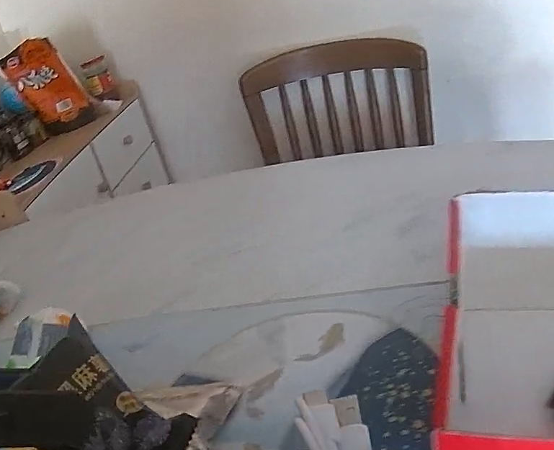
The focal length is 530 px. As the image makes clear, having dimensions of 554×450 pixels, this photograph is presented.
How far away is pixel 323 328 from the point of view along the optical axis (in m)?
0.458

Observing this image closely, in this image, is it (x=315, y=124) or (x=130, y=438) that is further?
(x=315, y=124)

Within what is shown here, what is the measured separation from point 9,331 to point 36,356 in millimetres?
175

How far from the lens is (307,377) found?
1.358 ft

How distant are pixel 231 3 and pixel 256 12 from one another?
0.216 ft

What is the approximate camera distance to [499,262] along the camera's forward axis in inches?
15.45

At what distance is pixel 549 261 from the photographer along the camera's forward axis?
1.241 feet

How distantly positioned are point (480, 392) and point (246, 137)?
1185 millimetres

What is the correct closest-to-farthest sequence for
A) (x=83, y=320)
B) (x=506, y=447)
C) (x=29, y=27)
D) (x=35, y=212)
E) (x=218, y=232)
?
(x=506, y=447), (x=83, y=320), (x=218, y=232), (x=35, y=212), (x=29, y=27)

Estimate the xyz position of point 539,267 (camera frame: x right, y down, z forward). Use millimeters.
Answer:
(203, 27, 384)

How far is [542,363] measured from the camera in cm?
35.5

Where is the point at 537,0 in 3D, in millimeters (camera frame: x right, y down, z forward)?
(600, -583, 1128)

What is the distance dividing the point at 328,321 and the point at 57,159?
0.832m

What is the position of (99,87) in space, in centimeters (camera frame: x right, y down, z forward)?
(-46.4, -37.2, 132.8)

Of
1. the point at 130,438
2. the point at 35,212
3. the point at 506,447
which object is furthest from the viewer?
the point at 35,212

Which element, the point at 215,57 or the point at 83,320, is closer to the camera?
the point at 83,320

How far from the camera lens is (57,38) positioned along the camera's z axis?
1.352 m

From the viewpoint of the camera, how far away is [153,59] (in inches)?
53.82

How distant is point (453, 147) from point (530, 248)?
0.339 m

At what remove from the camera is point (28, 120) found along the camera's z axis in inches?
49.21

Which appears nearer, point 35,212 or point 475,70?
point 35,212

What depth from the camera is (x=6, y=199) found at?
2.938ft

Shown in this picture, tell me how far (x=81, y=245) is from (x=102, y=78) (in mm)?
740
